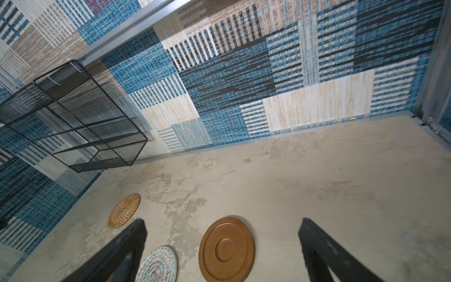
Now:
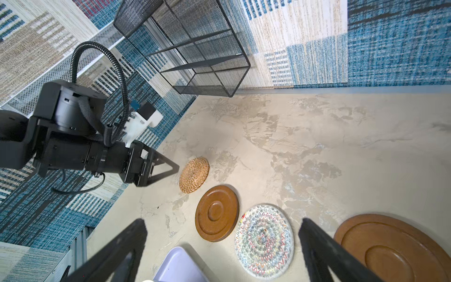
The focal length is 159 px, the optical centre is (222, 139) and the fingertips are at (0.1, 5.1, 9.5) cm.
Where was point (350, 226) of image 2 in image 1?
[208, 233]
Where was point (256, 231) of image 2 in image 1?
[148, 276]
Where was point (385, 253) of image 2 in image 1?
[224, 241]
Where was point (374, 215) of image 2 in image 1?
[220, 220]
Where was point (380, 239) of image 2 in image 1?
[222, 234]
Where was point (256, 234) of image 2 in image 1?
[148, 279]
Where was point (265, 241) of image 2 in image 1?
[155, 279]
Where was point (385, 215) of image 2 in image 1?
[225, 217]
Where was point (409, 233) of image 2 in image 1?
[232, 222]
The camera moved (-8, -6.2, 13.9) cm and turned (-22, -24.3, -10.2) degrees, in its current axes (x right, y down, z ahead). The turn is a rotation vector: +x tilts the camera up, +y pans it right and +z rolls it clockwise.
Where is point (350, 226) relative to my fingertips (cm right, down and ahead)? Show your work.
In image 1: (208, 233)
Lens distortion: small
With the camera's turn undone = (208, 233) rotated by (22, 24.3, 10.2) degrees = (265, 167)
Shift in x = 265 − 350 = -85 px
Pixels from centre = 265 − 222 = 43 px
Depth = (focal length × move right − pixels from centre × move ahead) ÷ shift = (159 × (-8) − 43 × 13.9) ÷ (-85) = (-1272 − 597.7) ÷ (-85) = -1869.7 ÷ (-85) = 22.0 cm
Right of the camera ≈ 17.8 cm
Down from the camera ≈ 11.3 cm
Offset = (right, down, depth) − fingertips = (17.8, 11.3, 22.0) − (0.1, 5.1, 9.5) = (17.7, 6.2, 12.5) cm
Would closing now pinch that exact spot? no
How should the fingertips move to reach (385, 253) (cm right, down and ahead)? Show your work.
In image 1: (224, 241)
Lens distortion: small
With the camera's turn undone = (224, 241) rotated by (22, 24.3, 10.2) degrees = (278, 177)
Shift in x = 278 − 385 = -107 px
Pixels from centre = 278 − 222 = 56 px
Depth = (focal length × move right − pixels from centre × move ahead) ÷ shift = (159 × (-8) − 56 × 13.9) ÷ (-107) = (-1272 − 778.4) ÷ (-107) = -2050.4 ÷ (-107) = 19.2 cm
Right of the camera ≈ 19.8 cm
Down from the camera ≈ 12.9 cm
Offset = (right, down, depth) − fingertips = (19.8, 12.9, 19.2) − (0.1, 5.1, 9.5) = (19.7, 7.8, 9.7) cm
Would closing now pinch that exact spot? no
